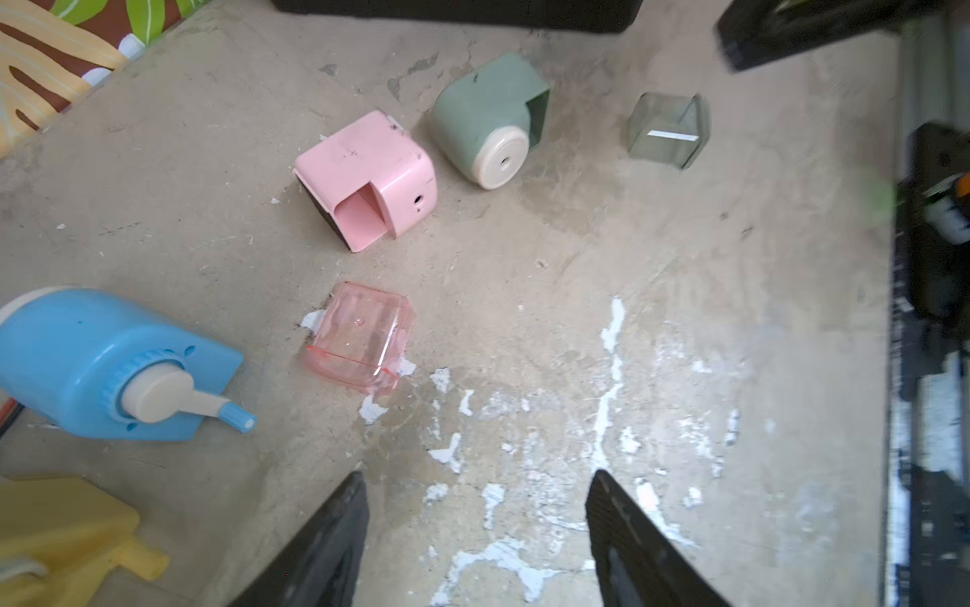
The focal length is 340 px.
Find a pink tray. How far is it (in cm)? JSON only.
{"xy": [359, 337], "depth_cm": 24.1}
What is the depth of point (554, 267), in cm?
26.4
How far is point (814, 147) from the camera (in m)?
0.315
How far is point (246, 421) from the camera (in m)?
0.203
